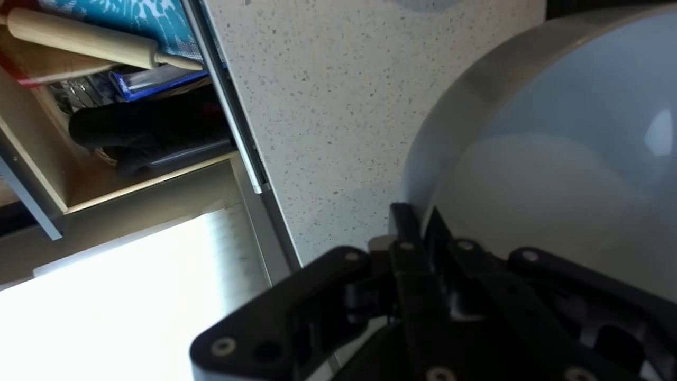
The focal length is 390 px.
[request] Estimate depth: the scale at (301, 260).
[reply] I don't see the scale anywhere in the frame.
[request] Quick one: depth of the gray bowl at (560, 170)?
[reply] 8.6 in.
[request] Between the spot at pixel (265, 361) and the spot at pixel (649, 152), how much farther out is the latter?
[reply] 4.8 in.
